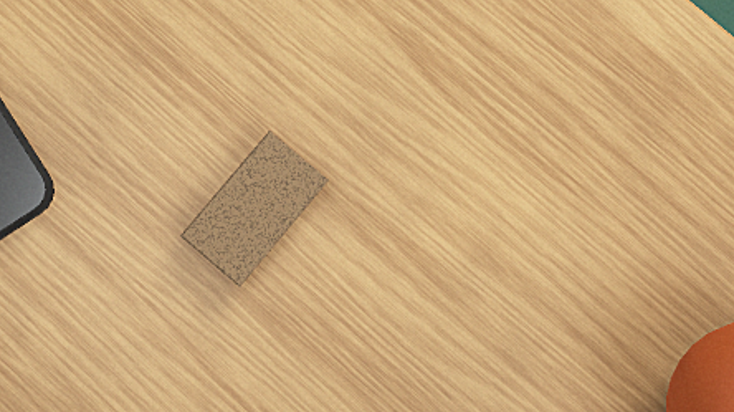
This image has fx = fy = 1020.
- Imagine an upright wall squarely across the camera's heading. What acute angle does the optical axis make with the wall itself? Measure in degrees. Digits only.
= 6
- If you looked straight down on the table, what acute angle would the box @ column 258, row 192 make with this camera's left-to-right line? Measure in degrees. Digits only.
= 50
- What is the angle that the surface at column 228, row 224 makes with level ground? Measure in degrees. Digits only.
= 0
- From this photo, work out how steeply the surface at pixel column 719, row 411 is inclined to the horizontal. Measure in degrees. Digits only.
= 52
